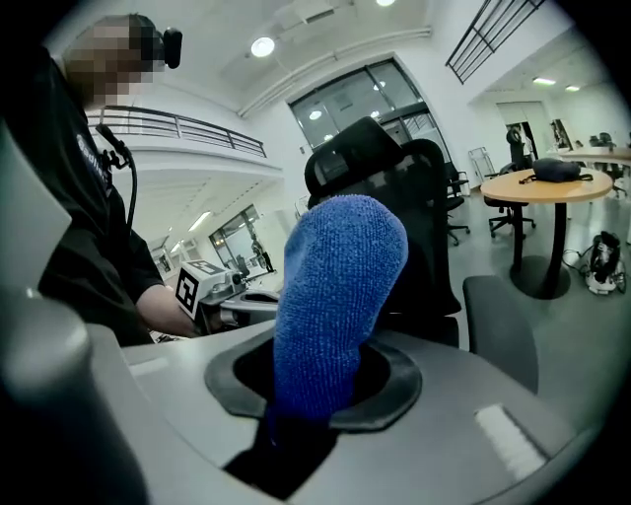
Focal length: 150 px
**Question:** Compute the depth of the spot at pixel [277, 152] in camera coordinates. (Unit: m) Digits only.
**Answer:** 3.58

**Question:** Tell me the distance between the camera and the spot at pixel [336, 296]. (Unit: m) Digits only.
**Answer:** 0.06

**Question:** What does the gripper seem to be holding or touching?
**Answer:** A fuzzy blue fabric-like object

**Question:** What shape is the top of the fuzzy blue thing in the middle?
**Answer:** It is rounded, like a dome.

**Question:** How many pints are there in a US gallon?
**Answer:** Eight pints

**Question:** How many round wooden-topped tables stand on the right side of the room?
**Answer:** One

